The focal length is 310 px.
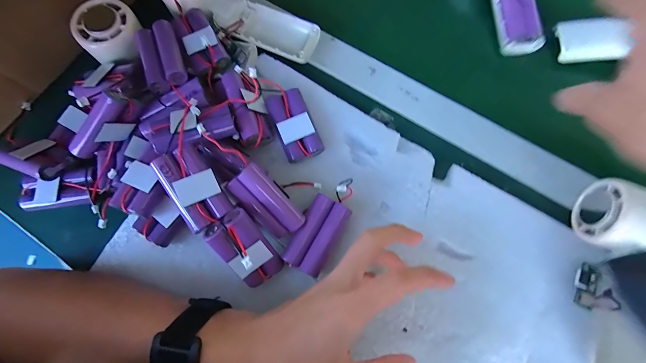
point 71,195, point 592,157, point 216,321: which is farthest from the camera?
point 592,157

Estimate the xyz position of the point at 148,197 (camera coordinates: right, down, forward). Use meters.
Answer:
(-0.141, 0.013, 0.251)

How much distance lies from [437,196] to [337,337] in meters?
0.156

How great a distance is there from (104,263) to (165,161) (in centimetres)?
12.6

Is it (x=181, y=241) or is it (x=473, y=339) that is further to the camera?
(x=181, y=241)

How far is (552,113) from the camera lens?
1.150 feet

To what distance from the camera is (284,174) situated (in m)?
0.296

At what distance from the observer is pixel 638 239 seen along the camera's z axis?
231 mm

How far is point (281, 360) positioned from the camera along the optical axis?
19.6cm

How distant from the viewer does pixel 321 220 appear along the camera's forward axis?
272 mm

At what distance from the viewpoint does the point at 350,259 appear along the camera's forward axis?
0.221 m

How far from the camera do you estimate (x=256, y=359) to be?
198mm

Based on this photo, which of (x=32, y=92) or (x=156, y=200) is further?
(x=32, y=92)

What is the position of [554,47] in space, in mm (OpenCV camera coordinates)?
(244, -141, 328)

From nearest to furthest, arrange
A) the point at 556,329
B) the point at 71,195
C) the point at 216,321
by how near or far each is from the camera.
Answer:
the point at 216,321
the point at 556,329
the point at 71,195

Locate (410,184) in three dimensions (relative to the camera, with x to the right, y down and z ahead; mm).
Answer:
(82, 3, 290)

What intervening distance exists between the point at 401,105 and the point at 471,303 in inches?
7.78

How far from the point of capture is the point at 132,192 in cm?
25.6

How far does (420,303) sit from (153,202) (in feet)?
0.789

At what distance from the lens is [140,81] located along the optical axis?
0.274m

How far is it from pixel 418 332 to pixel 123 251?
0.272m

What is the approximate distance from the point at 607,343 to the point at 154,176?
38.3cm

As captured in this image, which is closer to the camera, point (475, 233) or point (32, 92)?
point (475, 233)
